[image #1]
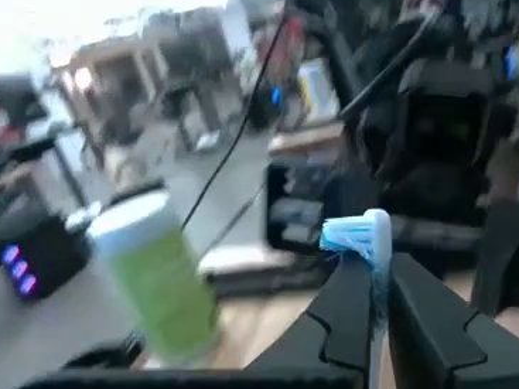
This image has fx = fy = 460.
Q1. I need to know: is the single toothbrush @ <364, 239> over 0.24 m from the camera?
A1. No.

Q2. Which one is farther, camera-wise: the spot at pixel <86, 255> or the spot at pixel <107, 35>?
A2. The spot at pixel <107, 35>.

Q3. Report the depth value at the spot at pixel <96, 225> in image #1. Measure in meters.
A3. Around 0.61 m.

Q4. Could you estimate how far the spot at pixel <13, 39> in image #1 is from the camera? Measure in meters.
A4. Around 4.30 m.

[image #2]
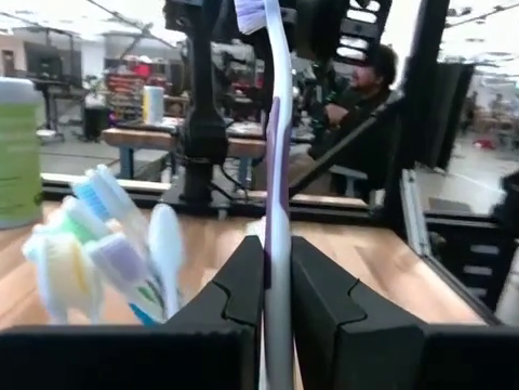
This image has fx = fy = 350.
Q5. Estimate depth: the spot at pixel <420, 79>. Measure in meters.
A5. Around 0.57 m.

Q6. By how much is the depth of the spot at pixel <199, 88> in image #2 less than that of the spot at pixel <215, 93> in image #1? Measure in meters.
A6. 4.26 m.

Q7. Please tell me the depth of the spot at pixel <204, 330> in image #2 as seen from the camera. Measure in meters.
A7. Around 0.03 m.

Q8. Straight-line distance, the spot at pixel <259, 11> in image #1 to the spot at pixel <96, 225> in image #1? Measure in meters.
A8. Around 4.48 m.

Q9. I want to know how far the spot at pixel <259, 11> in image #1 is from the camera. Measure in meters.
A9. Around 4.67 m.

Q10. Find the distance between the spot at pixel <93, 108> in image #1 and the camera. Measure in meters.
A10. Around 4.62 m.

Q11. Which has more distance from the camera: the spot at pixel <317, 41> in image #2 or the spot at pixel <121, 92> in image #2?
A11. The spot at pixel <121, 92> in image #2.

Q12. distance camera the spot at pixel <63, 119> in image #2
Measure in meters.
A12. Around 4.38 m.

